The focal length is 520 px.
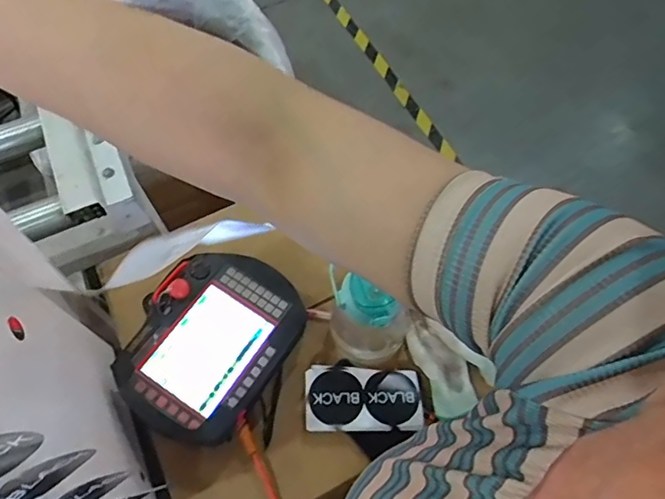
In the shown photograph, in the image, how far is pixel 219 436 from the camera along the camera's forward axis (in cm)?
74.1

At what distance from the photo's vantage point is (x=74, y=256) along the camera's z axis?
37.95 inches

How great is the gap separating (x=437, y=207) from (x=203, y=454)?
26.58 inches

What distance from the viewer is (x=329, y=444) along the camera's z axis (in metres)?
0.76

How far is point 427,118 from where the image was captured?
180.5cm

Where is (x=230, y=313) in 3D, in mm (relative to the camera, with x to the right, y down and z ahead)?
(-158, 99, 806)

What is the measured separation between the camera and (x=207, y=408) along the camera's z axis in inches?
29.26

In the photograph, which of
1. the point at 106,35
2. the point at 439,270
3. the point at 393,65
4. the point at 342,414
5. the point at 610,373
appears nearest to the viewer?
the point at 610,373

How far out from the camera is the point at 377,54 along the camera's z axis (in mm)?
1949

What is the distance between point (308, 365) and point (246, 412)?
127 millimetres

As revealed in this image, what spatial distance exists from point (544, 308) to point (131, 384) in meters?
0.67

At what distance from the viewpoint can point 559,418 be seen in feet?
0.65

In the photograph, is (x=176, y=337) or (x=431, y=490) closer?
(x=431, y=490)

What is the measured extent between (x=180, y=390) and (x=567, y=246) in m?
0.66

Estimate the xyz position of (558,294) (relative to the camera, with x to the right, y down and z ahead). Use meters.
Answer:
(0.085, 0.017, 0.196)

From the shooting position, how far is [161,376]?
75.2 centimetres

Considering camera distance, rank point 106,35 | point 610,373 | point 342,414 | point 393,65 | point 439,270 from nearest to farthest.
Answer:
point 610,373, point 439,270, point 106,35, point 342,414, point 393,65

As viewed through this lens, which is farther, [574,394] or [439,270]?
[439,270]

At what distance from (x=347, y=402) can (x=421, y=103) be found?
1338mm

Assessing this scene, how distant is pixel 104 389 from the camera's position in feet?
2.44

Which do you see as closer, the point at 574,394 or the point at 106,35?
the point at 574,394

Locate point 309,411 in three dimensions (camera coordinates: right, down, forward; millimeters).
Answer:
(-34, 240, 768)

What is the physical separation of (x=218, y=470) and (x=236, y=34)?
1.04 meters
